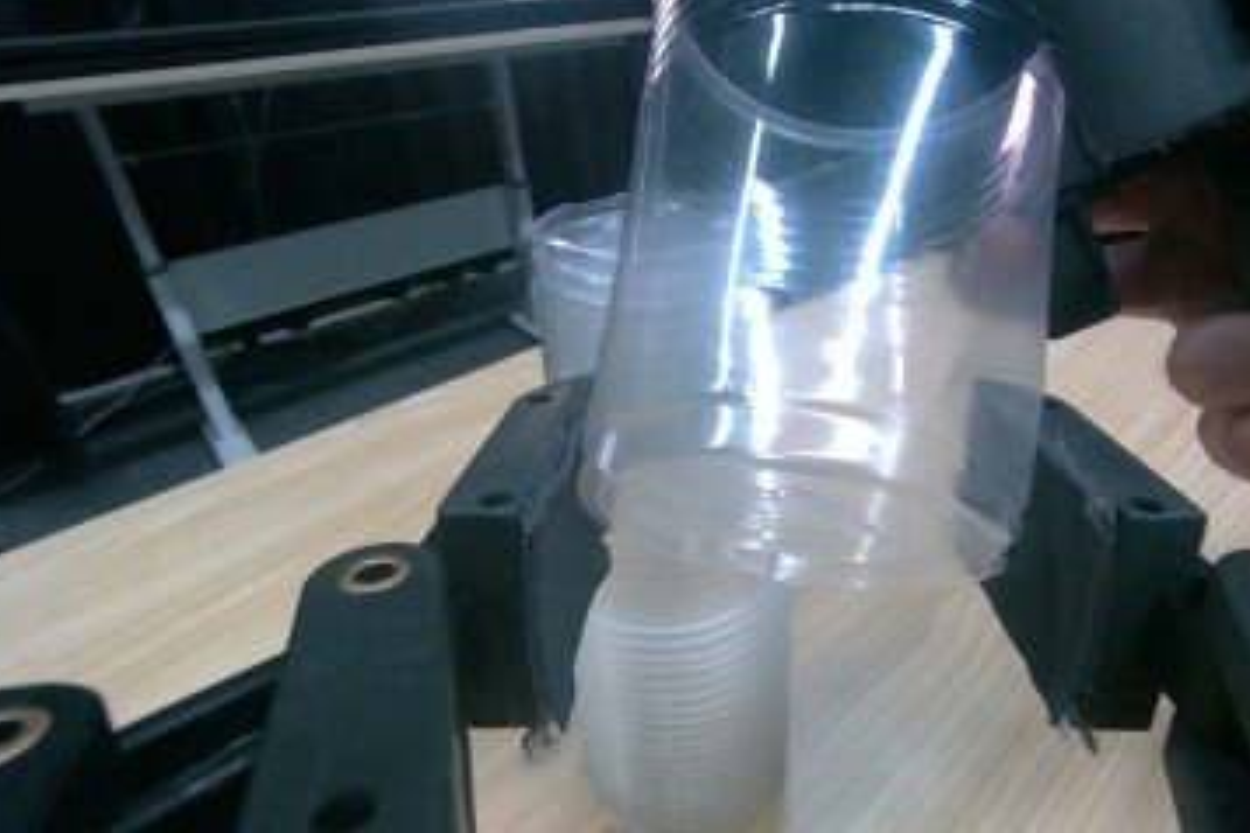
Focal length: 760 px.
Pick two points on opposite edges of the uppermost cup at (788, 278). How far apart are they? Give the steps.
True size ≈ 4.6 cm
Opposite edges: (622, 263), (1044, 302)
Size in the image = √((1044 − 622)² + (302 − 263)²) = 424 px
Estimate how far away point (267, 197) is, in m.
1.651
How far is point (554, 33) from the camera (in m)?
1.239
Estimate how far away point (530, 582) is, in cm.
7.5
